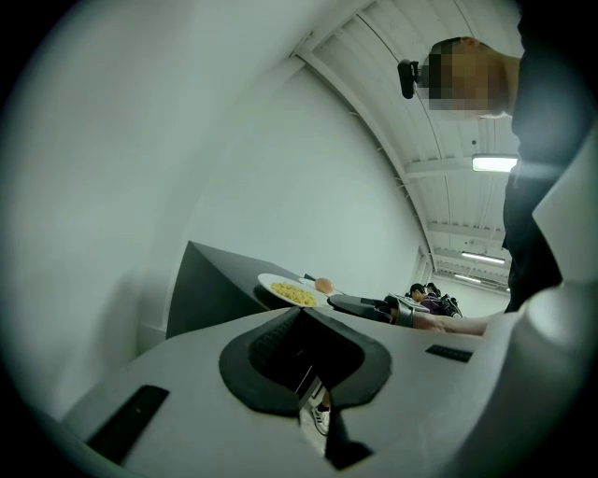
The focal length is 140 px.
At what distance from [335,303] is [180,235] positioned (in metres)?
0.812

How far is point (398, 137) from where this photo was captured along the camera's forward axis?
1415mm

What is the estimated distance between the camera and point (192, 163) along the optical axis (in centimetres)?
60.1

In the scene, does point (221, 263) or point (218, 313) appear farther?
point (221, 263)

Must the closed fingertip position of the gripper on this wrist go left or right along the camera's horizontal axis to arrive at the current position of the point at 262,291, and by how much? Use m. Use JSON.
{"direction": "left", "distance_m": 0.071}

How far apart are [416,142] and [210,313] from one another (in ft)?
8.045

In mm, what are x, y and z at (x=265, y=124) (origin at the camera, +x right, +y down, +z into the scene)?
(-232, -773, 792)

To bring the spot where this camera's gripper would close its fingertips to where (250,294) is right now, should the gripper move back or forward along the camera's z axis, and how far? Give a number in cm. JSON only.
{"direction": "forward", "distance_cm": 8.0}

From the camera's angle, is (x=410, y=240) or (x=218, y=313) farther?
(x=410, y=240)

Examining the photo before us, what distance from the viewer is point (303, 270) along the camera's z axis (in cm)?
110.9

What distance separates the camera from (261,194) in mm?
854

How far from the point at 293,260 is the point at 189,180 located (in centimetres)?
84.3

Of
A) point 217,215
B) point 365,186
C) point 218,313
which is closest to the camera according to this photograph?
point 218,313

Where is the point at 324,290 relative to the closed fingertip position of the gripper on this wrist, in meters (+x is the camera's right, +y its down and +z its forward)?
(0.060, 0.093, 0.263)

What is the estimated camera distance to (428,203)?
215.8 cm

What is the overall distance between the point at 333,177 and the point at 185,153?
1.086 metres

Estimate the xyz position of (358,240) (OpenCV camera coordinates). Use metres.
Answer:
(0.630, 0.024, 1.460)

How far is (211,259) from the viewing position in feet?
0.898

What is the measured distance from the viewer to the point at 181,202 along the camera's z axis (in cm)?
60.2

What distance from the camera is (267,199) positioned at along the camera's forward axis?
882 millimetres

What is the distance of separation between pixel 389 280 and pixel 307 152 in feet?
7.566

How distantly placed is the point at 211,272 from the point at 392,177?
241.7cm

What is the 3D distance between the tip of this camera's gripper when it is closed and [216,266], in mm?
211

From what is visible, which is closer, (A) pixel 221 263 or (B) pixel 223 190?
(A) pixel 221 263

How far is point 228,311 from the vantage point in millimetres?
191

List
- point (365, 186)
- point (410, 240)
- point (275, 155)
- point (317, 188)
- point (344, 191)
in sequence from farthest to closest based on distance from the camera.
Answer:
point (410, 240), point (365, 186), point (344, 191), point (317, 188), point (275, 155)

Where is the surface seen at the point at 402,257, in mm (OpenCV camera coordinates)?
(1915, 358, 2300)
